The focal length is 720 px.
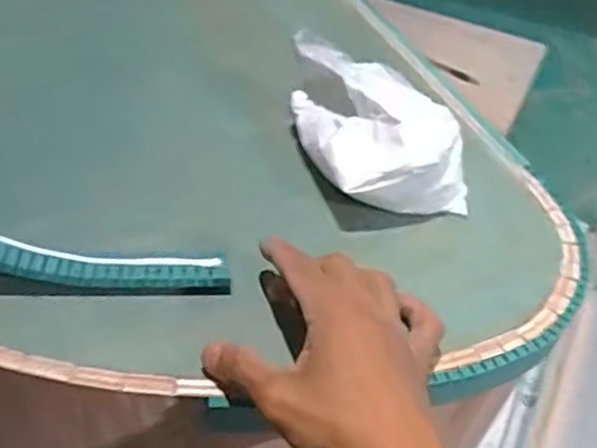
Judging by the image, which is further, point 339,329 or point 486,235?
point 486,235

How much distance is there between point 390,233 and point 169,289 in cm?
15.7

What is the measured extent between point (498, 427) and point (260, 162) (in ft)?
3.75

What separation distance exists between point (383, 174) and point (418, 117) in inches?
2.05

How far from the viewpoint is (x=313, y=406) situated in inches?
13.39

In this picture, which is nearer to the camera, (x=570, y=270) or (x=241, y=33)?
(x=570, y=270)

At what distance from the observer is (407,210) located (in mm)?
502

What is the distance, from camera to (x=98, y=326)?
0.45 meters

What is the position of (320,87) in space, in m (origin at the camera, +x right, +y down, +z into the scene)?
(0.015, -0.097, 0.530)

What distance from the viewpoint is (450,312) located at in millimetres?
477

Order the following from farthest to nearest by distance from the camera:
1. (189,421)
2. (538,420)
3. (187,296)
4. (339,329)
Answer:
(538,420)
(187,296)
(189,421)
(339,329)

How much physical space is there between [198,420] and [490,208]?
9.47 inches

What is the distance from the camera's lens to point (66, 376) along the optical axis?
0.40 m

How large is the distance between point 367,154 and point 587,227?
1.85m

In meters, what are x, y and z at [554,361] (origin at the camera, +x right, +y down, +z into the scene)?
(0.595, 0.322, 1.744)

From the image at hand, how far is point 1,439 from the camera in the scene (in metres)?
0.46

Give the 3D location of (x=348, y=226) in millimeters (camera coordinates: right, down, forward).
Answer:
(34, 2, 510)

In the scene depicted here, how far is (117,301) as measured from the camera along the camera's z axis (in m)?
0.44

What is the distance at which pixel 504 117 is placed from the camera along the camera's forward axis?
4.201 ft

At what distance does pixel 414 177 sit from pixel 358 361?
0.551 ft

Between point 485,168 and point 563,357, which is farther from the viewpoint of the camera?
point 563,357

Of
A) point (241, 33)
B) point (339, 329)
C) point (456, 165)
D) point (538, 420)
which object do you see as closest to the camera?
point (339, 329)

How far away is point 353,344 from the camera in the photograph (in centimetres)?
34.9
